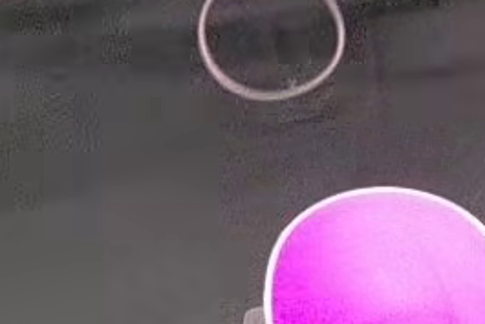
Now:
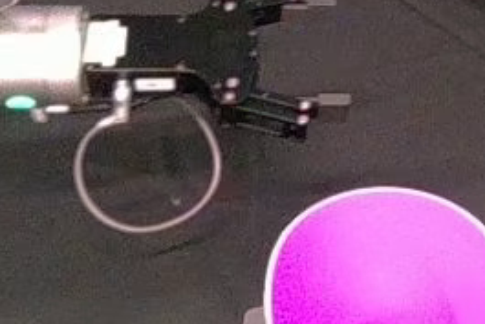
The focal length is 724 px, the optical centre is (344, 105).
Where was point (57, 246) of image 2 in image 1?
[175, 121]
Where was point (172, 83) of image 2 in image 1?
out of view
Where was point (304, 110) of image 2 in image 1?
out of view
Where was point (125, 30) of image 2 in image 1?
out of view
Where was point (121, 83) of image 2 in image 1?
out of view
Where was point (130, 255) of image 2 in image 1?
[249, 130]
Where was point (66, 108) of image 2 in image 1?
out of view
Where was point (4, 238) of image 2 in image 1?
[122, 114]
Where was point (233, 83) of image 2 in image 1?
out of view
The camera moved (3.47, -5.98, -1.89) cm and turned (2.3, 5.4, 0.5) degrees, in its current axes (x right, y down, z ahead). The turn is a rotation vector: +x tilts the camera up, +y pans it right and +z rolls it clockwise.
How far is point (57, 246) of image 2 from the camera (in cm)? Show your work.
In image 1: (175, 121)
Lens distortion: small
With the camera's turn undone = (175, 121) rotated by (-2.3, -5.4, -0.5) degrees = (101, 153)
Parallax in y = 153 - 246 = -93 px
Pixels from centre = 153 - 105 = 48 px
Depth = (focal length * move down - pixels from centre * move ahead) / parallax = (724 * (-5.98) - 48 * (-1.89)) / (-93) = (-4329.52 - (-90.72)) / (-93) = -4238.8 / (-93) = 45.6 cm
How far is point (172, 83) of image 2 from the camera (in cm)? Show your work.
In image 1: out of view, so can't triangulate
Depth by eye: about 40.9 cm
